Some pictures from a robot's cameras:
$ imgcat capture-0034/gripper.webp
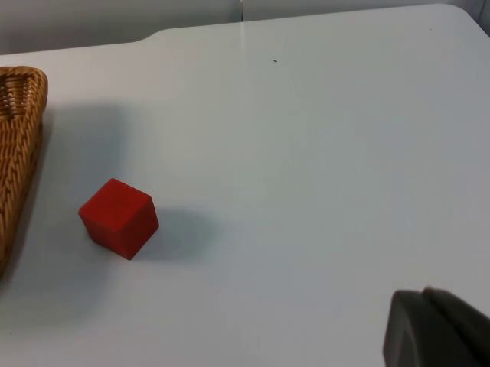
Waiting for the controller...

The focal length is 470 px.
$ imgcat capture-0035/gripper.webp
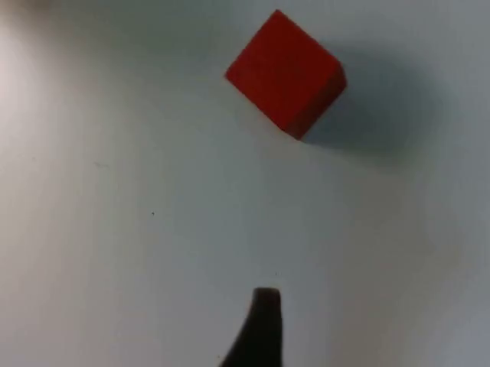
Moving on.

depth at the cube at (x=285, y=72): 26.1 centimetres
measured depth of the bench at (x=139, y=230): 34.2 centimetres
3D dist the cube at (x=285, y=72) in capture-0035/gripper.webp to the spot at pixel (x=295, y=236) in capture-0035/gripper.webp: 10.8 centimetres
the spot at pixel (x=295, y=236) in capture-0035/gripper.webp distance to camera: 30.9 centimetres
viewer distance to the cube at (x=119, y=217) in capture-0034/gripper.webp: 43.2 centimetres
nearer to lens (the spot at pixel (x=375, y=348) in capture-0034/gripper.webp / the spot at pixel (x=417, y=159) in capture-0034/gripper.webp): the spot at pixel (x=375, y=348) in capture-0034/gripper.webp
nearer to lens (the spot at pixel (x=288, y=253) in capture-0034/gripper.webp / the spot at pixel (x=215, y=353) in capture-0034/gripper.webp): the spot at pixel (x=215, y=353) in capture-0034/gripper.webp
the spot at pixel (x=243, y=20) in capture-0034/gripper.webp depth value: 77.8 centimetres
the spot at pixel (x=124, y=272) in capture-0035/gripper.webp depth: 34.4 centimetres
